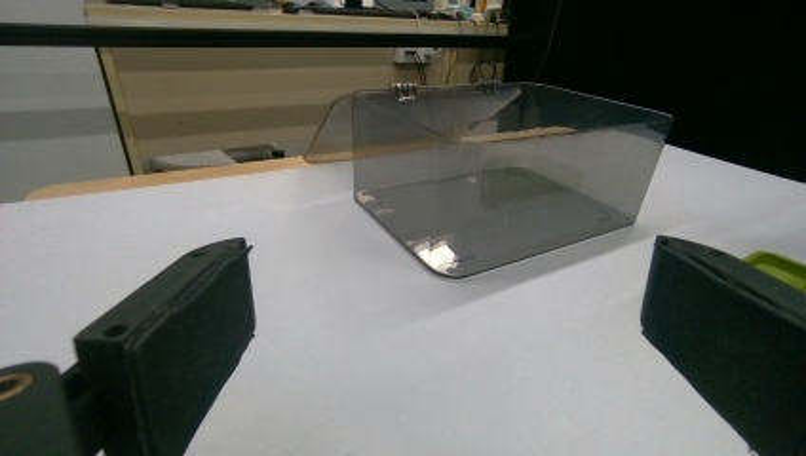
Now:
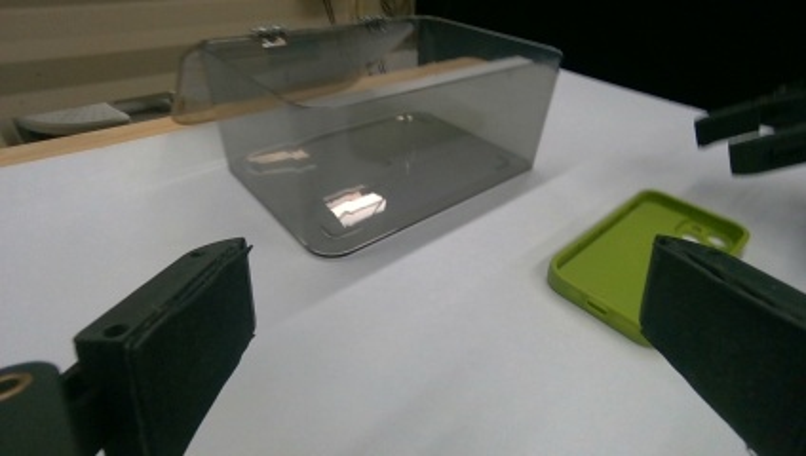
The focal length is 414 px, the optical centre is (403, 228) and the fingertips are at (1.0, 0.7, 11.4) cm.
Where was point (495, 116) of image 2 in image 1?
[597, 175]
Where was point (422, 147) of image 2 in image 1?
[525, 196]
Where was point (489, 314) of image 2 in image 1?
[599, 343]
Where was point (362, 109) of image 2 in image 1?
[476, 158]
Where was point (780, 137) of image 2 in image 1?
out of view
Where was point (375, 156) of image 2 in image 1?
[485, 200]
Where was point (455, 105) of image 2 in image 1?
[556, 163]
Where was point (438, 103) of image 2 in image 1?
[539, 160]
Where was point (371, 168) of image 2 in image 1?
[483, 208]
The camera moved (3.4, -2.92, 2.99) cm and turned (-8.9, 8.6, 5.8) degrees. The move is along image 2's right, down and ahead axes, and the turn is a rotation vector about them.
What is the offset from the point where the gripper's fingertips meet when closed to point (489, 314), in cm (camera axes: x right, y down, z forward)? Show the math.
Same point in image 1: (599, 343)
Lens distortion: small
Without the rotation = (599, 343) rotated by (8.9, -8.6, -5.8) degrees = (530, 256)
Disparity in y = 256 − 314 = -58 px
Pixels from centre = 256 − 228 = 28 px
Depth = (focal length × move down − pixels from centre × move ahead) / disparity = (414 × (-2.92) − 28 × 2.99) / (-58) = (-1208.88 − 83.72) / (-58) = -1292.6 / (-58) = 22.3 cm
Right of the camera = (x − centre x) × depth / focal length = (489 − 403) × 22.3 / 414 = 4.6 cm
Down from the camera = (y − centre y) × depth / focal length = (314 − 228) × 22.3 / 414 = 4.6 cm
Offset = (right, down, depth) − fingertips = (4.6, 4.6, 22.3) − (1.0, 0.7, 11.4) = (3.6, 3.9, 10.9) cm
Between the fingers? no
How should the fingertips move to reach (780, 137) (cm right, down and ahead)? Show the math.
Same point in image 1: out of view, so can't triangulate
Depth by eye ≈ 24.6 cm
Right of the camera ≈ 22.6 cm
Down from the camera ≈ -5.5 cm
Offset = (right, down, depth) − fingertips = (22.6, -5.5, 24.6) − (1.0, 0.7, 11.4) = (21.6, -6.2, 13.2) cm
Between the fingers? no
